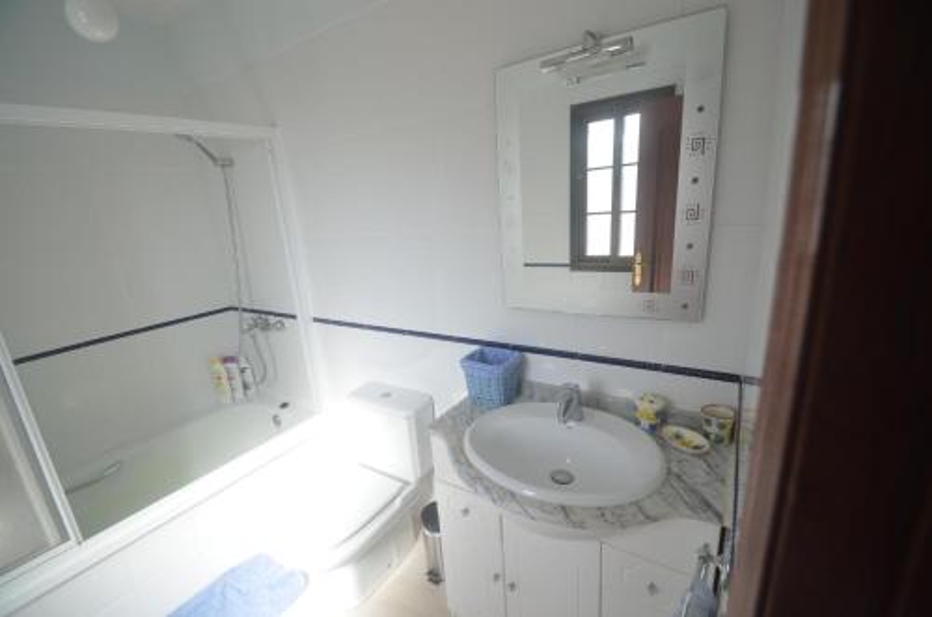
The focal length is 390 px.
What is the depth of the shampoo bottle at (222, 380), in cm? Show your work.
Edge pixels: (215, 357), (227, 402)
Real size ≈ 28.0 cm
Size in pixels = √((227 − 215)² + (402 − 357)²) = 47 px
Distance = focal length × real size ÷ size in pixels = 390 × 28.0 ÷ 47 = 232.3 cm
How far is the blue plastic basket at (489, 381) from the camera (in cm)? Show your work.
Edge pixels: (460, 364), (526, 364)
Real size ≈ 23.0 cm
Size in pixels = 526 − 460 = 66 px
Distance = focal length × real size ÷ size in pixels = 390 × 23.0 ÷ 66 = 135.9 cm
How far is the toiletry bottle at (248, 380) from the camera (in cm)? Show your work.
Edge pixels: (243, 357), (251, 397)
Real size ≈ 24.6 cm
Size in pixels = √((251 − 243)² + (397 − 357)²) = 41 px
Distance = focal length × real size ÷ size in pixels = 390 × 24.6 ÷ 41 = 234.0 cm
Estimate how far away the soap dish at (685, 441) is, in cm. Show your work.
Edge pixels: (659, 429), (710, 449)
Real size ≈ 15.1 cm
Size in pixels = √((710 − 659)² + (449 − 429)²) = 55 px
Distance = focal length × real size ÷ size in pixels = 390 × 15.1 ÷ 55 = 107.1 cm
